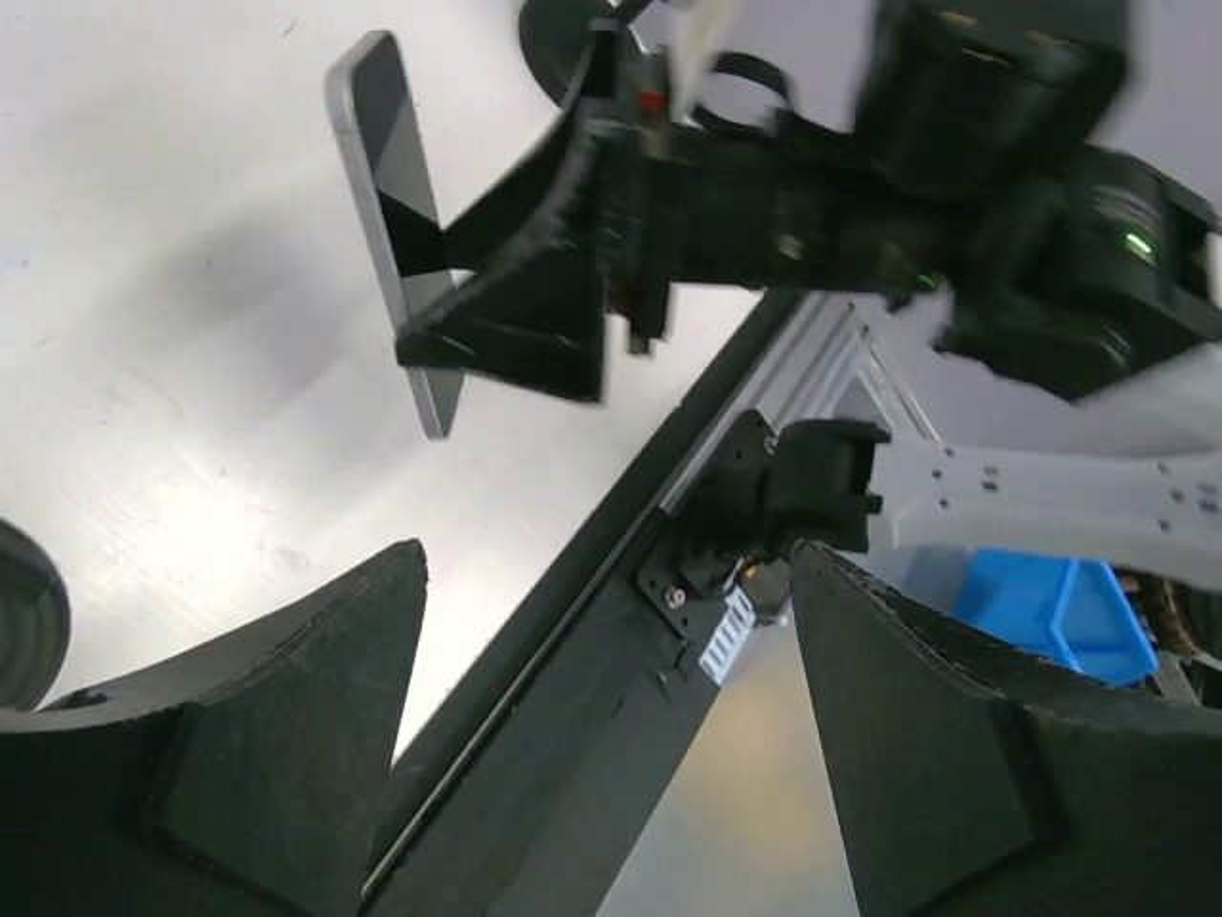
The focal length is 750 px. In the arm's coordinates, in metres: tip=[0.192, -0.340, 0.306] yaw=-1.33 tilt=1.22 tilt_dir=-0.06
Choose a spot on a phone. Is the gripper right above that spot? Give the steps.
Phone: at (371, 109)
Spot straight below the gripper: (249, 609)
Error right in the image ≈ -0.026 m (measured in the arm's xy plane; from this camera angle, the point appears right of the landing spot)
Error up in the image ≈ 0.147 m
Image right, in the arm's axes = (cos(yaw), sin(yaw)) = (cos(-1.33), sin(-1.33)) = (0.238, -0.971)
Image up, in the arm's axes = (-sin(yaw), cos(yaw)) = (0.971, 0.238)
Move = error right × image right + error up × image up = -0.026 × (0.238, -0.971) + 0.147 × (0.971, 0.238) = (0.137, 0.060) m
New position = tip + move = (0.192, -0.340) + (0.137, 0.060) = (0.329, -0.280) m
Distance to move = √(0.137² + 0.060²) = 0.150 m
Lined up (within 0.02 m)? 0.150 ≥ 0.02, so no
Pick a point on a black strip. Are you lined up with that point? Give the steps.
Black strip: at (583, 562)
Spot straight below the gripper: (249, 609)
Error right in the image ≈ 0.206 m
Error up in the image ≈ 0.037 m
Image right, in the arm's axes = (cos(yaw), sin(yaw)) = (cos(-1.33), sin(-1.33)) = (0.238, -0.971)
Image up, in the arm's axes = (-sin(yaw), cos(yaw)) = (0.971, 0.238)
Move = error right × image right + error up × image up = 0.206 × (0.238, -0.971) + 0.037 × (0.971, 0.238) = (0.085, -0.191) m
New position = tip + move = (0.192, -0.340) + (0.085, -0.191) = (0.277, -0.531) m
Distance to move = √(0.085² + (-0.191)²) = 0.209 m
Lined up (within 0.02 m)? 0.209 ≥ 0.02, so no
